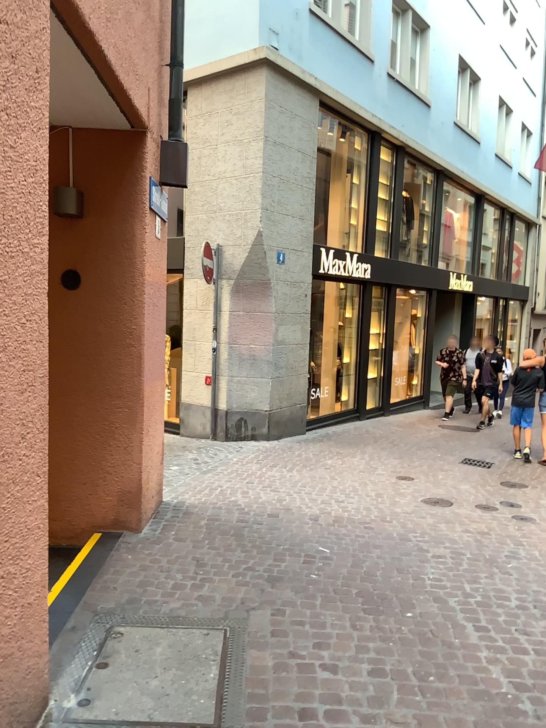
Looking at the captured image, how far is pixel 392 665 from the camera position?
8.69ft

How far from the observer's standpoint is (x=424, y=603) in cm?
331

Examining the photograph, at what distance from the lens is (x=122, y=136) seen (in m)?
4.02

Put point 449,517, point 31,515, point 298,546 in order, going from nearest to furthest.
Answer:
1. point 31,515
2. point 298,546
3. point 449,517

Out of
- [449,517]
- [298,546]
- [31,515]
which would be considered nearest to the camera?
[31,515]

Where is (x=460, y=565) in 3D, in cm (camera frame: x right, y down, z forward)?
(122, 135, 390)

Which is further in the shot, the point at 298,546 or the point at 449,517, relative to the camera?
the point at 449,517

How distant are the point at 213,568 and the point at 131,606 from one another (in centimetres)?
66

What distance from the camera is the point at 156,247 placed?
4422 mm

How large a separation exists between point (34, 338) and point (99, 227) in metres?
2.28

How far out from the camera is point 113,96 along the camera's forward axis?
3.27 metres

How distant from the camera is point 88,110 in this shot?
3.57 meters

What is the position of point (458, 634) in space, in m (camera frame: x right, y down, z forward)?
(0.91, 1.36, 2.97)

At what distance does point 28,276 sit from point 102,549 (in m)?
2.47

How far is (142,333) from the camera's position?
433cm

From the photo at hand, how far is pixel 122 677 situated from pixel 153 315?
105 inches

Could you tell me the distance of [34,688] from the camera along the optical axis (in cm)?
214

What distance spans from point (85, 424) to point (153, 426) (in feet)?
2.28

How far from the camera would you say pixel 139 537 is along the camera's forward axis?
412cm

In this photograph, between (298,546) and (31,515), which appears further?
(298,546)

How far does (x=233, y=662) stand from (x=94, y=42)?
2816mm

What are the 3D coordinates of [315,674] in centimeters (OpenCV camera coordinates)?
(18, 134, 256)
